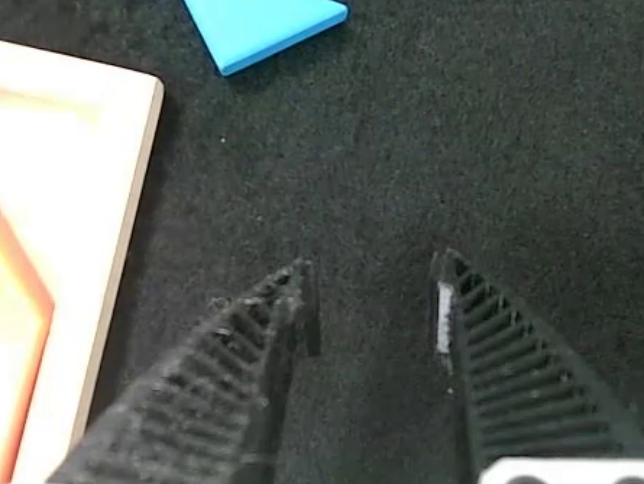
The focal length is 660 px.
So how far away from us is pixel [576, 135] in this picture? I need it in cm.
16.4 centimeters
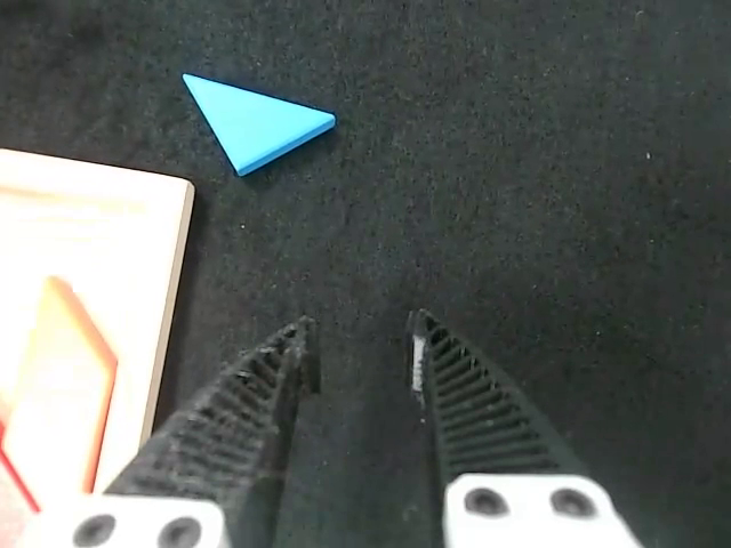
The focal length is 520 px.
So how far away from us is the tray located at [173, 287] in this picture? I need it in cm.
15.6 centimeters
